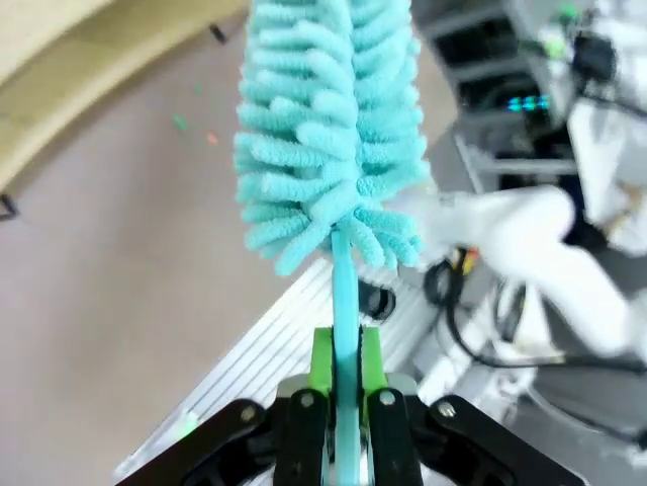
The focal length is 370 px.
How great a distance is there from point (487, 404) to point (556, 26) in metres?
1.664

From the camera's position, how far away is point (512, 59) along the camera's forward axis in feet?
4.564

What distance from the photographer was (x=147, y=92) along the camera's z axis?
44.7 cm

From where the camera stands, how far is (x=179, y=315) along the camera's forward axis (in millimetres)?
521

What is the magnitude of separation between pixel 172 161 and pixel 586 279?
697mm

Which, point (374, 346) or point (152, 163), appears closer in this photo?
point (374, 346)

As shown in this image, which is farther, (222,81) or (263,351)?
(263,351)

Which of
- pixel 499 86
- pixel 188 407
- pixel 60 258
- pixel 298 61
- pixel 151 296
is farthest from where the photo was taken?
pixel 499 86

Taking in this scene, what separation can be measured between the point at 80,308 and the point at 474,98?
2.202 meters

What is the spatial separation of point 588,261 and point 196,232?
662 mm

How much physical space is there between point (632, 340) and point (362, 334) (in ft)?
2.063

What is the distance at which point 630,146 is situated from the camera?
7.022 ft

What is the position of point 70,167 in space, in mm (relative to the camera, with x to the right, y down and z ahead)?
(-346, -110, 408)

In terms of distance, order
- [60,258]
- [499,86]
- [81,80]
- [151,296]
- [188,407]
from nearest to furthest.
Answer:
[81,80], [60,258], [151,296], [188,407], [499,86]

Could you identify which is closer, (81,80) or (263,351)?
(81,80)

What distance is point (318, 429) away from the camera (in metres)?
0.088

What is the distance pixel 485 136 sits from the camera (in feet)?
7.143

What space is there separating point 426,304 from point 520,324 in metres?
0.370

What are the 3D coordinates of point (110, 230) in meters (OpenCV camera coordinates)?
(-0.297, -0.025, 0.452)

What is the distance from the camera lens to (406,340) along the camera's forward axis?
0.978m

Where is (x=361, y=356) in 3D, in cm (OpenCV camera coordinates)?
(1.3, 3.8, 12.5)

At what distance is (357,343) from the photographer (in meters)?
0.129

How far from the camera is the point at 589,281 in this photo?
0.519 metres
